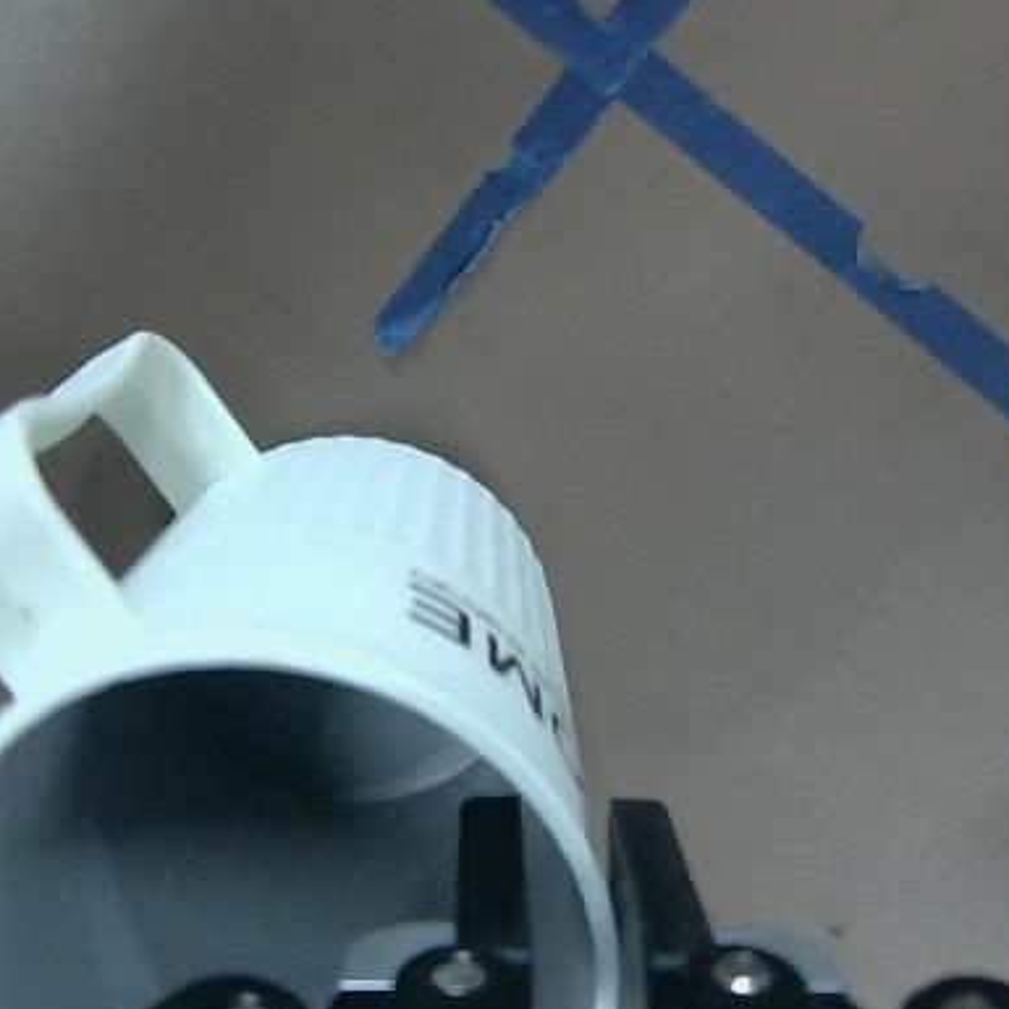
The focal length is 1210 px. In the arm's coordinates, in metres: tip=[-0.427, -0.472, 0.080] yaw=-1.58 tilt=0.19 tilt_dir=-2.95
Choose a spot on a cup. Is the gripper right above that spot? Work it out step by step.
Cup: pixel (234, 753)
Spot straight below the gripper: (559, 879)
Error right in the picture ≈ -0.053 m
Error up in the picture ≈ -0.018 m, ignoring height (the point only appears above the landing spot because of the viewpoint)
Picture right, in the arm's axes = (cos(yaw), sin(yaw)) = (cos(-1.58), sin(-1.58)) = (-0.009, -1.000)
Picture up, in the arm's axes = (-sin(yaw), cos(yaw)) = (1.000, -0.009)
Move = error right × picture right + error up × picture up = -0.053 × (-0.009, -1.000) + (-0.018) × (1.000, -0.009) = (-0.018, 0.053) m
Target = tip + move = (-0.427, -0.472) + (-0.018, 0.053) = (-0.445, -0.419) m
Distance to move = √((-0.018)² + 0.053²) = 0.056 m
Lined up (within 0.02 m)? 0.056 ≥ 0.02, so no
